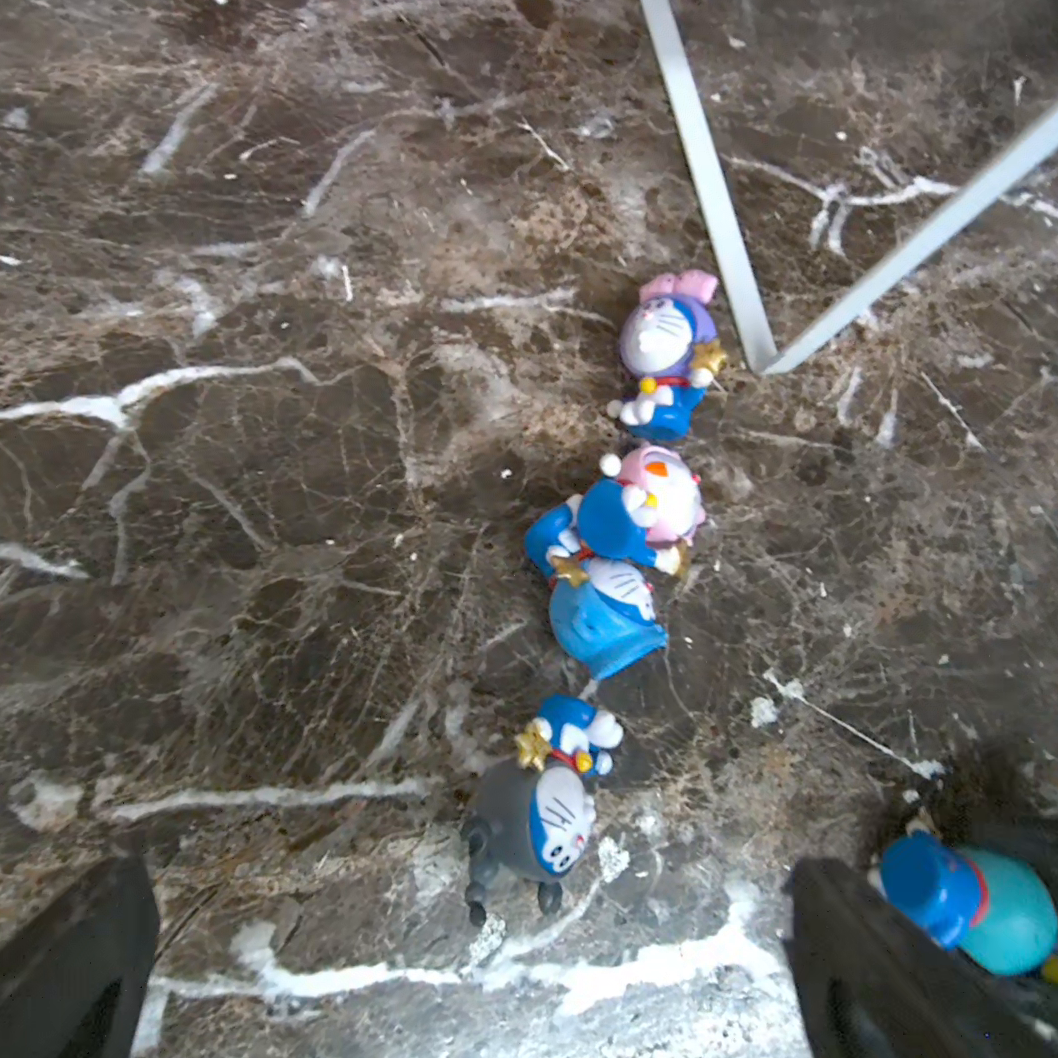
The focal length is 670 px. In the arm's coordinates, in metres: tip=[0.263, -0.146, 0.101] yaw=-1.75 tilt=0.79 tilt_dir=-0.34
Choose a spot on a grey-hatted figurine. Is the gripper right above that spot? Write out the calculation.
Grey-hatted figurine: pixel (537, 813)
Going straight down, the gripper lands at: (416, 816)
Error right in the image ≈ 0.027 m
Error up in the image ≈ 0.003 m
Image right, in the arm's axes = (cos(yaw), sin(yaw)) = (cos(-1.75), sin(-1.75)) = (-0.178, -0.984)
Image up, in the arm's axes = (-sin(yaw), cos(yaw)) = (0.984, -0.178)
Move = error right × image right + error up × image up = 0.027 × (-0.178, -0.984) + 0.003 × (0.984, -0.178) = (-0.002, -0.027) m
New position = tip + move = (0.263, -0.146) + (-0.002, -0.027) = (0.261, -0.173) m
Length of the move = √((-0.002)² + (-0.027)²) = 0.027 m
Lined up (within 0.02 m)? 0.027 ≥ 0.02, so no
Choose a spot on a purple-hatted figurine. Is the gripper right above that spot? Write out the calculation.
Purple-hatted figurine: pixel (662, 348)
Going straight down, the gripper lands at: (416, 816)
Error right in the image ≈ 0.072 m
Error up in the image ≈ 0.127 m
Image right, in the arm's axes = (cos(yaw), sin(yaw)) = (cos(-1.75), sin(-1.75)) = (-0.178, -0.984)
Image up, in the arm's axes = (-sin(yaw), cos(yaw)) = (0.984, -0.178)
Move = error right × image right + error up × image up = 0.072 × (-0.178, -0.984) + 0.127 × (0.984, -0.178) = (0.112, -0.093) m
New position = tip + move = (0.263, -0.146) + (0.112, -0.093) = (0.375, -0.239) m
Length of the move = √(0.112² + (-0.093)²) = 0.146 m
Lined up (within 0.02 m)? 0.146 ≥ 0.02, so no
